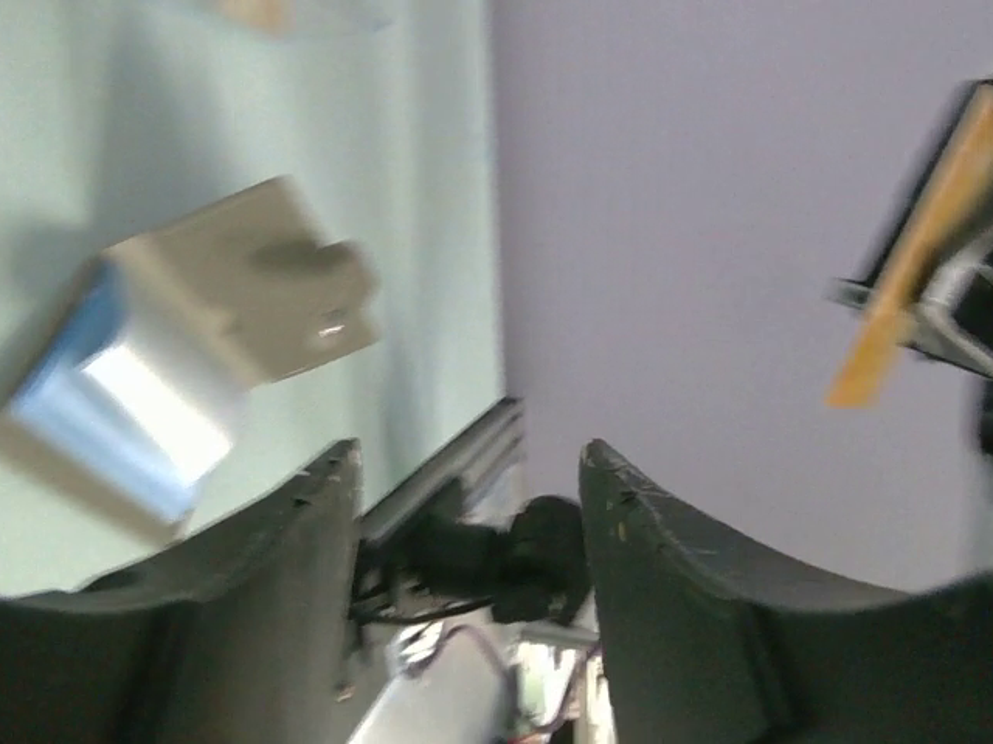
In the pointing direction, the distance still to close between the jaws and the orange-gold credit card located at [979, 148] is 11.8 centimeters.
Relative to the jaws, the side-to-side position of the orange-gold credit card located at [979, 148] is 17.1 centimeters to the right.
